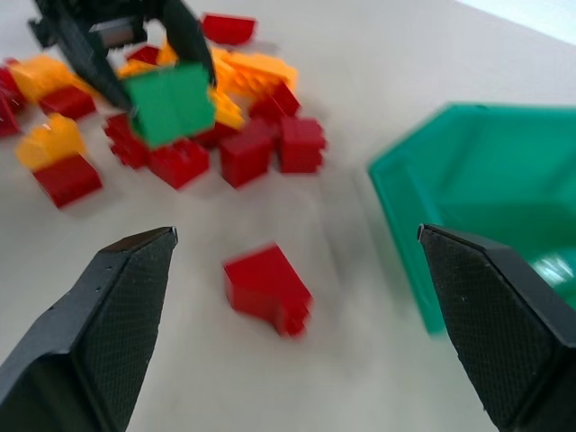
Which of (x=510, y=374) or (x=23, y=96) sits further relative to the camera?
(x=23, y=96)

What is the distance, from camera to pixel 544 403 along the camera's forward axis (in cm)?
5.9

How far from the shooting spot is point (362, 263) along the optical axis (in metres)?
0.216

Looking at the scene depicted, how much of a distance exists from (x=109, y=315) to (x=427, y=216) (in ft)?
0.539

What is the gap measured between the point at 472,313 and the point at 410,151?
0.152m

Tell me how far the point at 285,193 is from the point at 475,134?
0.408 feet

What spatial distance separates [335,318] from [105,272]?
144mm

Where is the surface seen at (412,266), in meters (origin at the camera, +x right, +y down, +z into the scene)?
(0.066, 0.026, 0.180)

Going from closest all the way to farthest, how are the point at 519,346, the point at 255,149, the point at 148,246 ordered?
the point at 519,346 → the point at 148,246 → the point at 255,149

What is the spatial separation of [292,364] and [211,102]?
15.2 cm

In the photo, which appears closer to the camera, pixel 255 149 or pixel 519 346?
pixel 519 346

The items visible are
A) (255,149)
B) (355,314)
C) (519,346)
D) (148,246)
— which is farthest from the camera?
(255,149)

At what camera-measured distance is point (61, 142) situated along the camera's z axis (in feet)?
0.765

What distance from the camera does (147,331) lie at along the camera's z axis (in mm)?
80

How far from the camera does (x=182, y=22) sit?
0.700 feet

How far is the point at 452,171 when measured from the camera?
0.230 m

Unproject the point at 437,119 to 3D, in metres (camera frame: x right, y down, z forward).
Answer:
(0.089, -0.055, 0.202)

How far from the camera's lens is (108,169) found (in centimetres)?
24.8

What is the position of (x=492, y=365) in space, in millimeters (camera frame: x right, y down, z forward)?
(41, 30, 70)

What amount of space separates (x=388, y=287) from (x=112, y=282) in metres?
0.170

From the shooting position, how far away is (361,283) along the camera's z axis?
0.207m

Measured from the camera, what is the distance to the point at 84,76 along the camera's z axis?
0.180 m

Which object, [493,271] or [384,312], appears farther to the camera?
[384,312]
